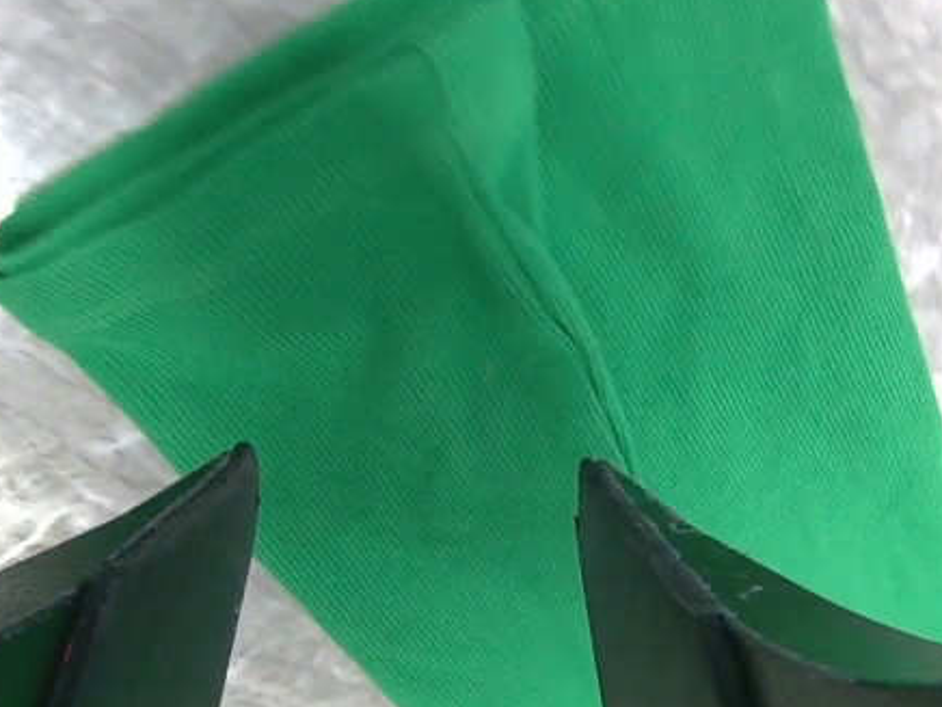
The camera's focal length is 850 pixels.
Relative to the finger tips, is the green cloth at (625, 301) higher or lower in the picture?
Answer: higher
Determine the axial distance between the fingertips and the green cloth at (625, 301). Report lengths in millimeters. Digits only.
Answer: 58
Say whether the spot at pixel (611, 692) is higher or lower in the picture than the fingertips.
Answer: lower
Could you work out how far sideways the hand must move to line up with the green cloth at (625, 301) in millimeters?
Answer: right: 46
